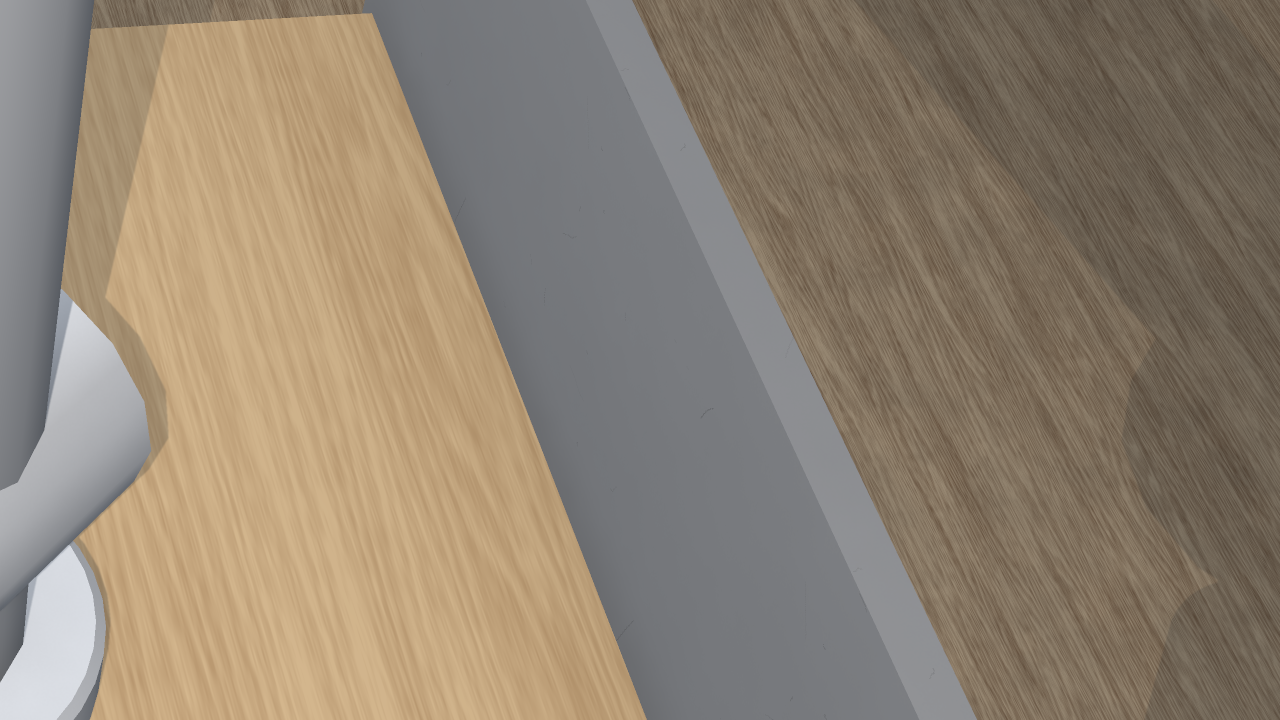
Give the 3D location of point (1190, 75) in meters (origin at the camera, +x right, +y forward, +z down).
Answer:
(0.581, 2.341, -0.300)

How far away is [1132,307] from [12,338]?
5.188 feet

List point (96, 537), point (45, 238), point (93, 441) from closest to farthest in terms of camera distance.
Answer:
point (45, 238)
point (93, 441)
point (96, 537)

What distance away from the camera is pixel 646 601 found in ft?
2.982

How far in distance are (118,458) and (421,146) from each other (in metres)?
0.366

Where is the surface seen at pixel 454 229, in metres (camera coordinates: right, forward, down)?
(-0.089, 1.066, -0.063)

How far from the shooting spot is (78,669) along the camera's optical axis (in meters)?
0.831

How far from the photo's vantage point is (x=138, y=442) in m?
0.772

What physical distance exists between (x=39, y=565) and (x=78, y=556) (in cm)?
10.9

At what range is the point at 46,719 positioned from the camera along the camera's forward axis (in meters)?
0.816

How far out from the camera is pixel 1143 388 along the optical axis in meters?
2.033

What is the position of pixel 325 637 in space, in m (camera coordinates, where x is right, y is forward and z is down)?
(-0.129, 0.908, 0.114)

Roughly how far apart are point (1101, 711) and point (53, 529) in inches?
47.77

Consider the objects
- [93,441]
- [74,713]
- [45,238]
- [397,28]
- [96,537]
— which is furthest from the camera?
[397,28]

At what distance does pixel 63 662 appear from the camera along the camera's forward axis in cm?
83.2

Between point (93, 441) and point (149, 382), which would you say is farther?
point (149, 382)

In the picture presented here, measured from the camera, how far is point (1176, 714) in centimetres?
180.9

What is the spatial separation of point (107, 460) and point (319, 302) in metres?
0.268

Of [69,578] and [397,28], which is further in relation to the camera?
[397,28]

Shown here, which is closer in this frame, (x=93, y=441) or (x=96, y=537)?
(x=93, y=441)

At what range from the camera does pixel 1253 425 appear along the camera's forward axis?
6.693 ft

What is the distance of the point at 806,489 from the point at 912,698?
0.284 ft

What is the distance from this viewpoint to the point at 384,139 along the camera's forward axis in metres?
1.091
